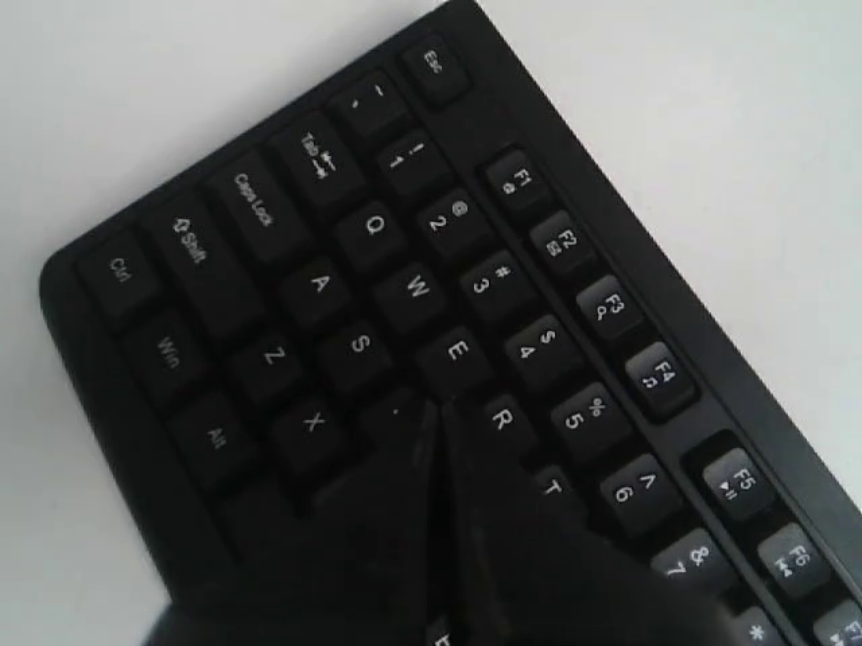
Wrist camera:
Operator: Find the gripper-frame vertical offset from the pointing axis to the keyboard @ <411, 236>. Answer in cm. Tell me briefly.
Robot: Move 3.0 cm up.
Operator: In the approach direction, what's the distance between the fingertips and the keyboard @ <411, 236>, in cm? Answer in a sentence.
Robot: The approach depth from the fingertips to the keyboard @ <411, 236> is about 5.8 cm.
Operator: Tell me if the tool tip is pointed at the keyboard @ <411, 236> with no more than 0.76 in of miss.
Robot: No.
